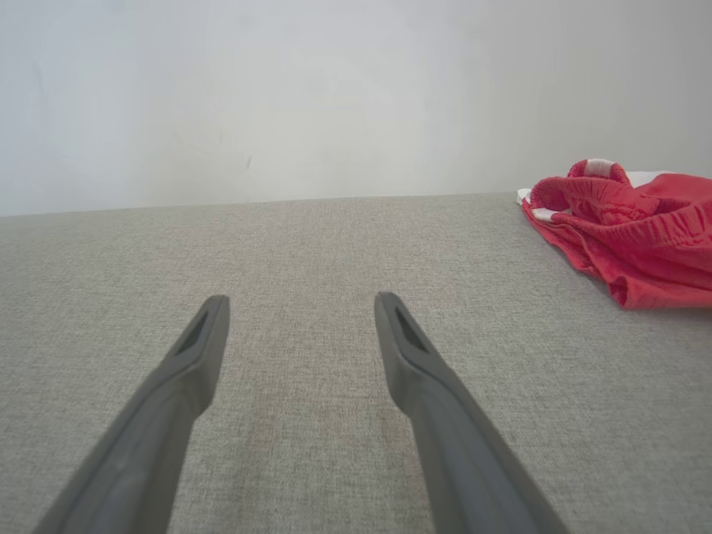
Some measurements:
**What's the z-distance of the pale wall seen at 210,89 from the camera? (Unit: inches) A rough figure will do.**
18

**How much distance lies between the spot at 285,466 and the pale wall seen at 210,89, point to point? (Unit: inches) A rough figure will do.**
19

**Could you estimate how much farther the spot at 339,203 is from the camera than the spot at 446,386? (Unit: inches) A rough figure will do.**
11

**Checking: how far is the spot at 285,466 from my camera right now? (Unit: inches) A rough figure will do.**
5

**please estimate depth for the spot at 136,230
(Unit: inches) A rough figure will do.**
11

